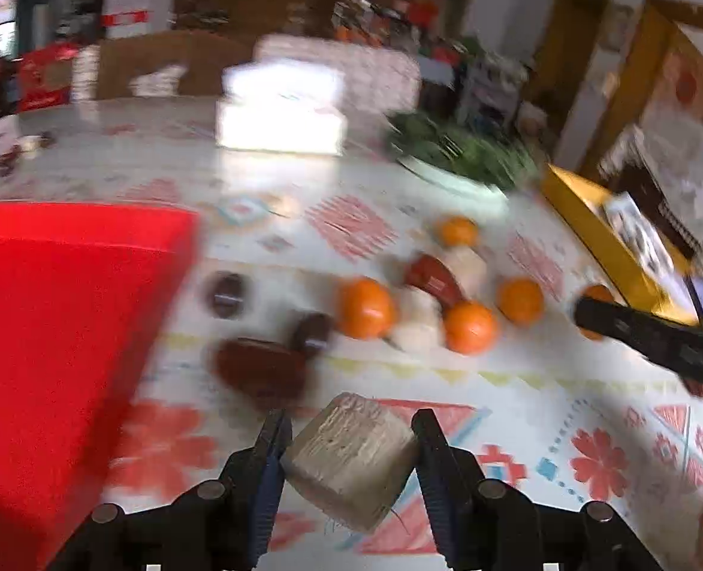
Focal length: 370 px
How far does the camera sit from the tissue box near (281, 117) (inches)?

Roughly 14.4 inches from the viewpoint.

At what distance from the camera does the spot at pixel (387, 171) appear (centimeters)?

I'd say 40.5 centimeters.

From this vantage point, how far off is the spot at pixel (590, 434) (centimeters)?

Close to 18.0 centimeters.

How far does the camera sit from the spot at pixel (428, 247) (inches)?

The spot at pixel (428, 247) sits about 11.6 inches away.

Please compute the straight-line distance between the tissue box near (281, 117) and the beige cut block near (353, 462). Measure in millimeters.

About 365 millimeters, straight-line.

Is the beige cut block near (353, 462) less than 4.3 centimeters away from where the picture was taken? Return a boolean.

false

